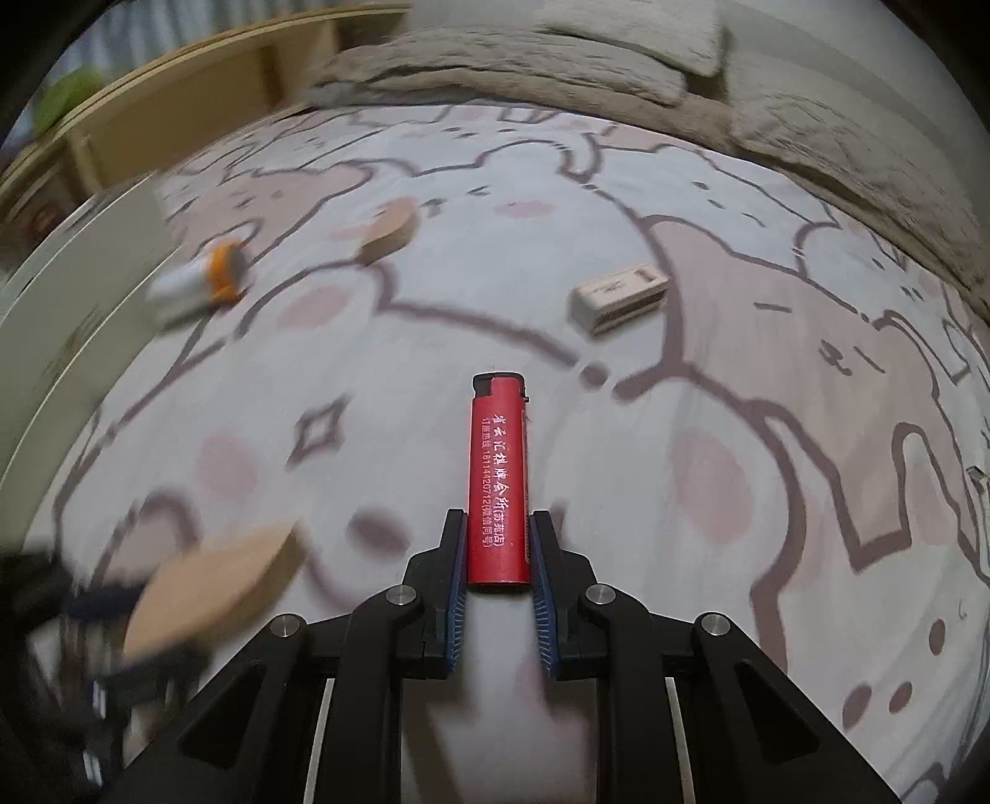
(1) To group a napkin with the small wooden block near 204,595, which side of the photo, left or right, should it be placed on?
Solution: Left
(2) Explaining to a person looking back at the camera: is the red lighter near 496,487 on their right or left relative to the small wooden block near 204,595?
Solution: Left
